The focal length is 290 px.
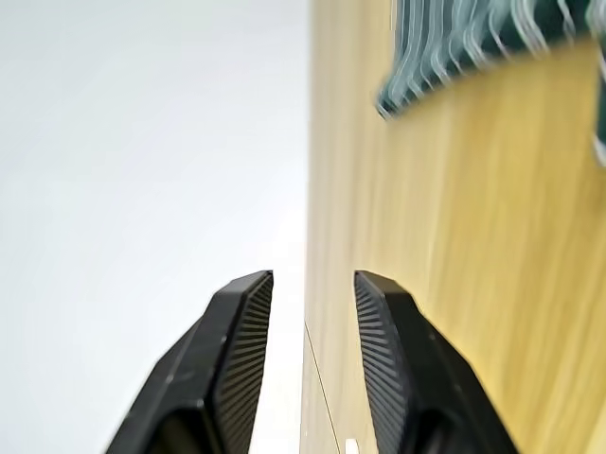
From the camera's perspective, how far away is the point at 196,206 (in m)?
0.616

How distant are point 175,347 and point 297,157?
595 mm

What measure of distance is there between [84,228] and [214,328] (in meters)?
0.689

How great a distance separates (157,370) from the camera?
0.187ft

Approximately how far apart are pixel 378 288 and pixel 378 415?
0.099ft

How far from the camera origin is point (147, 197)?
594 mm

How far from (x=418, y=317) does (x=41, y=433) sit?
105.4cm

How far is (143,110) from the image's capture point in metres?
0.550

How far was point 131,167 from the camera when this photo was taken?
1.886ft

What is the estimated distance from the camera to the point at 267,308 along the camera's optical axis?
0.089 metres

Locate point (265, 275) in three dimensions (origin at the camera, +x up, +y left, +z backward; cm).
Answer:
(-1.0, 1.3, -8.9)

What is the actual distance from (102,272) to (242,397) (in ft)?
2.309

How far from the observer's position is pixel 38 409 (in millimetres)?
688

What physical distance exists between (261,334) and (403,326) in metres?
0.040

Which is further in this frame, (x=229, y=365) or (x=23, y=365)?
(x=23, y=365)

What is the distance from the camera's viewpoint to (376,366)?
71 millimetres

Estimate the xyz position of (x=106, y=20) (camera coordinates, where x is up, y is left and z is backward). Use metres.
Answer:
(0.400, 0.357, -0.504)

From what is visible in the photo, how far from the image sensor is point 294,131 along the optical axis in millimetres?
603

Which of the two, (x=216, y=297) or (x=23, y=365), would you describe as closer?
(x=216, y=297)

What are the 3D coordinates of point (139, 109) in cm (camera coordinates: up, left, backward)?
(25.9, 32.0, -54.9)
